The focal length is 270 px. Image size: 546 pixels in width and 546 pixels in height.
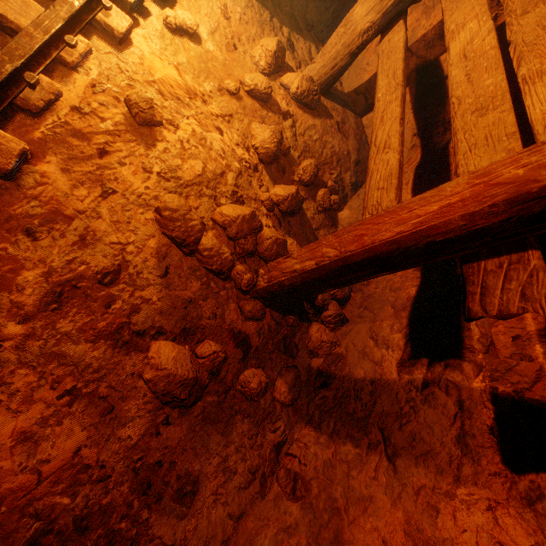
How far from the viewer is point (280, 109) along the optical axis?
2.74 meters

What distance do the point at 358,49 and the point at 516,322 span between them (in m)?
2.74

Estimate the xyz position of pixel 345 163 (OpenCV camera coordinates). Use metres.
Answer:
(0.82, -1.23, 3.06)

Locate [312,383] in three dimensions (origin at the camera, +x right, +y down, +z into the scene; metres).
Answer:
(0.30, 0.83, 2.06)

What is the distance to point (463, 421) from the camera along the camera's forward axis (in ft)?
4.29

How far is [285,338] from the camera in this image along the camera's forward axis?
6.95 feet

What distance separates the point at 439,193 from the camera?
0.99 metres

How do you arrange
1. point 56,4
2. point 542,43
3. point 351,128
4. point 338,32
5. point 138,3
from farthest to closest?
1. point 351,128
2. point 338,32
3. point 138,3
4. point 56,4
5. point 542,43

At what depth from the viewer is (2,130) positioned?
1.42 m

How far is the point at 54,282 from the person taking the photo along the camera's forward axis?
1.37 meters

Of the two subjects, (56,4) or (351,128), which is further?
(351,128)

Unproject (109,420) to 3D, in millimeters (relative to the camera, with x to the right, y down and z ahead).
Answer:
(-860, 775, 1438)

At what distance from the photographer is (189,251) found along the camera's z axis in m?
1.68

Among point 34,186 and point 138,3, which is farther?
point 138,3

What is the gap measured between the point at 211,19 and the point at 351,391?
340cm

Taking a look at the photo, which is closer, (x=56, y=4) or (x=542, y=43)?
(x=542, y=43)

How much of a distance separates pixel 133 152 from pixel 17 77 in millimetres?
599

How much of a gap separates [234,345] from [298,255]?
0.75 metres

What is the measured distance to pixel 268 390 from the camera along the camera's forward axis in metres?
1.94

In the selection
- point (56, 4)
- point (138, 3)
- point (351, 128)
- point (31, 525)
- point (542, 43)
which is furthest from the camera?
point (351, 128)

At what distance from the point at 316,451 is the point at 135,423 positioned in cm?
107

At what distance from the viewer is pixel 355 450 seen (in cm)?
155

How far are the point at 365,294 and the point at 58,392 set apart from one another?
2.27 metres
